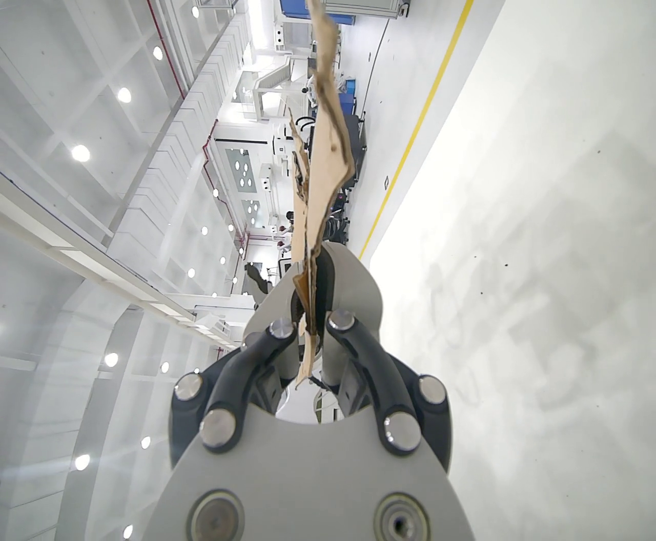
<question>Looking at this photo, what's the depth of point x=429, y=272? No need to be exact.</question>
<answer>0.4 metres</answer>
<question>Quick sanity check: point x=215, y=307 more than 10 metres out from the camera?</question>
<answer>No</answer>
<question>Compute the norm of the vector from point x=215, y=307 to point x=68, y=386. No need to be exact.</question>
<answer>3.0 metres</answer>
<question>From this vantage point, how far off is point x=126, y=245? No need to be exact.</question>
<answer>4.0 metres</answer>
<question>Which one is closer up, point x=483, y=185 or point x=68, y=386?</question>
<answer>Point x=483, y=185</answer>
